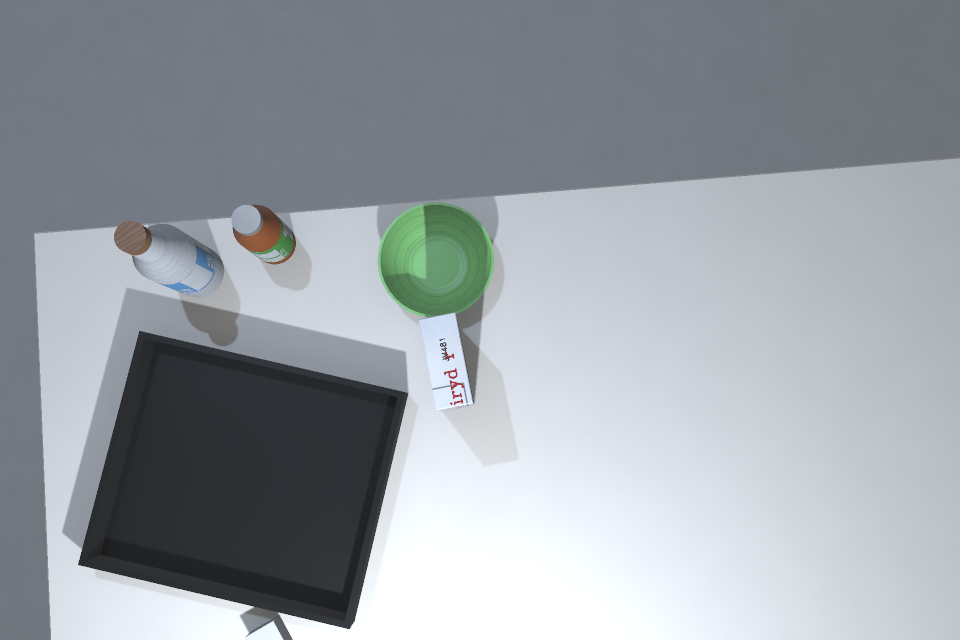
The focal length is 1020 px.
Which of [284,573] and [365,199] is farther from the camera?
[365,199]

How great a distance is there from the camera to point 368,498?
1156 millimetres

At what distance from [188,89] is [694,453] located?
1434 millimetres

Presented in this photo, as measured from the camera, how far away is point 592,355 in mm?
1174

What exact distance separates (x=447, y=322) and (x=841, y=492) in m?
0.503

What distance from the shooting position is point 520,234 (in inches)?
46.75

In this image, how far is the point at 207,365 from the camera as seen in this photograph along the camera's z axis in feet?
3.841

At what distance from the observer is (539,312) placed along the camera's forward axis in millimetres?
1179

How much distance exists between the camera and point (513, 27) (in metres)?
2.140

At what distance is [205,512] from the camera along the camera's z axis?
1155 millimetres

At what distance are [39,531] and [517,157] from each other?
1224 mm

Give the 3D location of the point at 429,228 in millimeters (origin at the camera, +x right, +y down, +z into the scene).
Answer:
(-58, -105, 1178)

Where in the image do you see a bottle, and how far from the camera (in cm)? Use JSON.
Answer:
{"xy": [171, 258], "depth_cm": 102.1}

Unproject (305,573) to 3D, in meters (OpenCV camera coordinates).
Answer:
(-0.196, 0.285, 1.148)

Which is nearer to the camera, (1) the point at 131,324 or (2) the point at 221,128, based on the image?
(1) the point at 131,324

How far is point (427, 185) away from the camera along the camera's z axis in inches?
83.03

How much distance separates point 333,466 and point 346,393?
0.275 feet
